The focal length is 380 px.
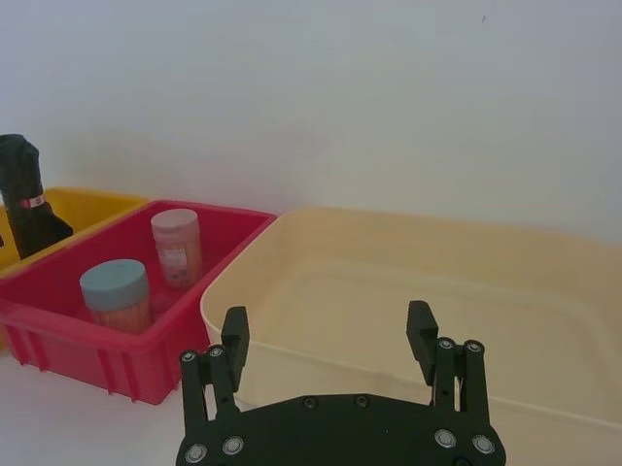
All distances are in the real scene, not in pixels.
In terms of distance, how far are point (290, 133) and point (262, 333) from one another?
0.225 meters

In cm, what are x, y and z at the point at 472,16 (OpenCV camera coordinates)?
(14.3, -19.3, 33.8)

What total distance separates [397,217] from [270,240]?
0.148m

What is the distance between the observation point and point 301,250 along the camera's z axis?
1.552 ft

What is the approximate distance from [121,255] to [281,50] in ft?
0.960

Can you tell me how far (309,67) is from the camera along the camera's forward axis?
40.3 centimetres

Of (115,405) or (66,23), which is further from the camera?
(66,23)

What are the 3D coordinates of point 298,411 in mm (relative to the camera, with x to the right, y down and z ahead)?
(-4, 52, 111)

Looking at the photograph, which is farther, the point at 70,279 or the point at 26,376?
the point at 70,279

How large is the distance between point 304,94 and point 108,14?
25.1cm

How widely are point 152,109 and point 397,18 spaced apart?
0.308 metres

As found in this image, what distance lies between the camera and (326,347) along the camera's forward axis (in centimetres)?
36.3

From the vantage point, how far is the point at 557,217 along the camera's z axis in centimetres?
38.5

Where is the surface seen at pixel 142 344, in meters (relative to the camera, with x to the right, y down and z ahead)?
(-0.118, 0.077, 0.262)

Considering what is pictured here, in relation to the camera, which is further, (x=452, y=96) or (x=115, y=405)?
(x=452, y=96)

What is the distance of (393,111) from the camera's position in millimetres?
396

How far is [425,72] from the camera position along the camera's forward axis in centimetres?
37.0

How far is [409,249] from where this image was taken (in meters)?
0.448

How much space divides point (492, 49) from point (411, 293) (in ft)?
0.833

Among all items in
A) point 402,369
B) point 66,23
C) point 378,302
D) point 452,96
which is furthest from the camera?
point 66,23

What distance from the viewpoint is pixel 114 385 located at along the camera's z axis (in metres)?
0.300

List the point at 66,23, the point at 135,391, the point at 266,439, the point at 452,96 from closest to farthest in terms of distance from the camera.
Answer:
1. the point at 266,439
2. the point at 135,391
3. the point at 452,96
4. the point at 66,23

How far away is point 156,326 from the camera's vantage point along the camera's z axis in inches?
11.02
